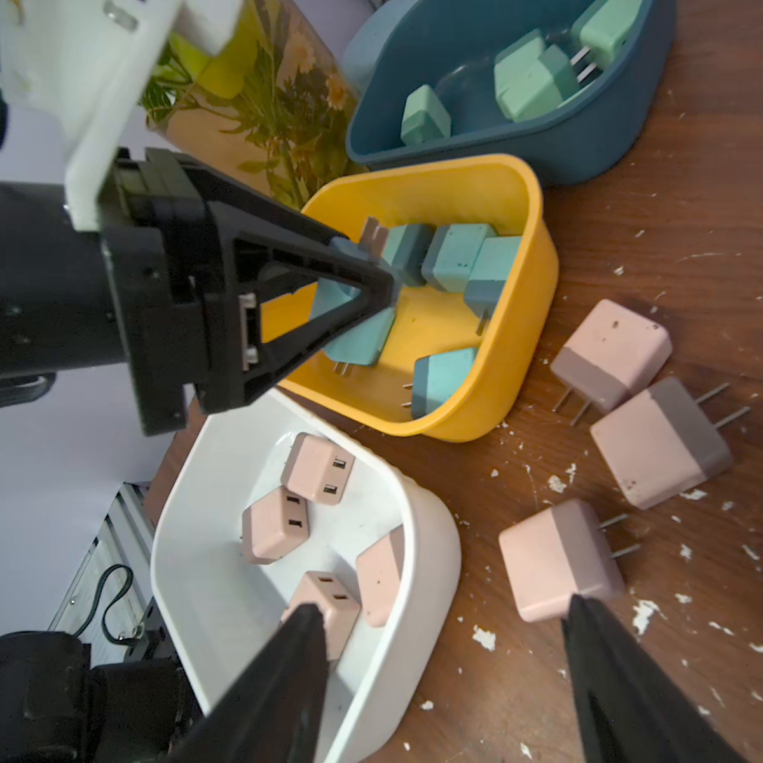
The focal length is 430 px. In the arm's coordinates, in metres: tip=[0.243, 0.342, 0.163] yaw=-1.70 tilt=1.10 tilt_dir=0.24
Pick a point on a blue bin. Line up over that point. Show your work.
Blue bin: at (448, 38)
Spot straight below the gripper: (619, 639)
Offset right in the image: about -0.037 m
Offset up in the image: about 0.441 m
Image right, in the arm's axes = (cos(yaw), sin(yaw)) = (cos(-1.70), sin(-1.70)) = (-0.129, -0.992)
Image up, in the arm's axes = (-sin(yaw), cos(yaw)) = (0.992, -0.129)
Move = offset right * image right + offset up * image up = -0.037 * (-0.129, -0.992) + 0.441 * (0.992, -0.129) = (0.442, -0.020) m
New position = tip + move = (0.243, 0.342) + (0.442, -0.020) = (0.685, 0.322) m
Distance to move = sqrt(0.442^2 + (-0.020)^2) = 0.442 m
Lined up before the move (within 0.02 m)? 0.442 >= 0.02, so no
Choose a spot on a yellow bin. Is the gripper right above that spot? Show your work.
Yellow bin: at (478, 189)
Spot straight below the gripper: (619, 639)
Offset right in the image: about -0.019 m
Offset up in the image: about 0.235 m
Image right, in the arm's axes = (cos(yaw), sin(yaw)) = (cos(-1.70), sin(-1.70)) = (-0.129, -0.992)
Image up, in the arm's axes = (-sin(yaw), cos(yaw)) = (0.992, -0.129)
Move = offset right * image right + offset up * image up = -0.019 * (-0.129, -0.992) + 0.235 * (0.992, -0.129) = (0.236, -0.011) m
New position = tip + move = (0.243, 0.342) + (0.236, -0.011) = (0.479, 0.331) m
Distance to move = sqrt(0.236^2 + (-0.011)^2) = 0.236 m
Lined up (within 0.02 m)? 0.236 >= 0.02, so no
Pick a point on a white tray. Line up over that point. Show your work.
White tray: at (224, 597)
Spot straight below the gripper: (619, 639)
Offset right in the image: about -0.280 m
Offset up in the image: about 0.027 m
Image right, in the arm's axes = (cos(yaw), sin(yaw)) = (cos(-1.70), sin(-1.70)) = (-0.129, -0.992)
Image up, in the arm's axes = (-sin(yaw), cos(yaw)) = (0.992, -0.129)
Move = offset right * image right + offset up * image up = -0.280 * (-0.129, -0.992) + 0.027 * (0.992, -0.129) = (0.063, 0.274) m
New position = tip + move = (0.243, 0.342) + (0.063, 0.274) = (0.306, 0.616) m
Distance to move = sqrt(0.063^2 + 0.274^2) = 0.281 m
Lined up before the move (within 0.02 m)? 0.281 >= 0.02, so no
